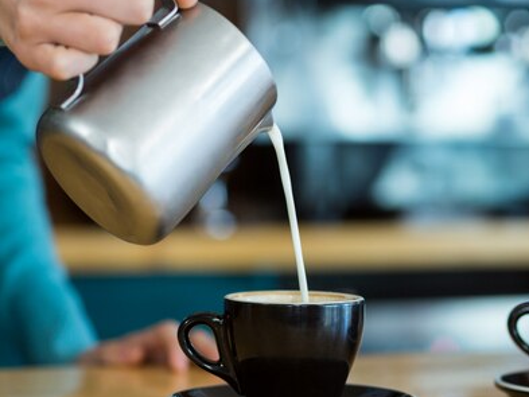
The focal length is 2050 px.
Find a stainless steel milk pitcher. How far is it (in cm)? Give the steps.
Position in the image: (159, 120)
Endpoints: (78, 203), (240, 34)
Size in pixels = √((240 - 78)² + (203 - 34)²) = 234 px
Actual size ≈ 12.8 cm
Depth = focal length × actual size / size in pixels = 2050 × 12.8 / 234 = 112.1 cm
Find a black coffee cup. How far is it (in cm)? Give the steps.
Position in the image: (283, 347)
Endpoints: (179, 343), (357, 350)
Size in pixels = √((357 - 179)² + (350 - 343)²) = 178 px
Actual size ≈ 9.9 cm
Depth = focal length × actual size / size in pixels = 2050 × 9.9 / 178 = 114.0 cm
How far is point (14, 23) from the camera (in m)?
1.133
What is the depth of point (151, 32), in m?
1.143
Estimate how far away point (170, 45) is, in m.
1.130
